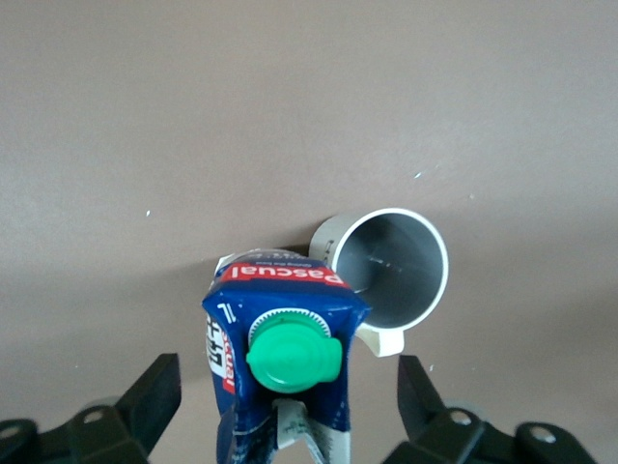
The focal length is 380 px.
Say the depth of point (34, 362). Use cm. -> 29.7 centimeters
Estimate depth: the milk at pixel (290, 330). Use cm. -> 12.1 centimeters
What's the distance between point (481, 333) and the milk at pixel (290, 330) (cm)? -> 31.3 centimeters
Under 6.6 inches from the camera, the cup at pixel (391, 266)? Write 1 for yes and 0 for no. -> 0
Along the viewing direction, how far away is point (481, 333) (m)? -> 0.371 meters
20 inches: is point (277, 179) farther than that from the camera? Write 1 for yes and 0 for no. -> 0
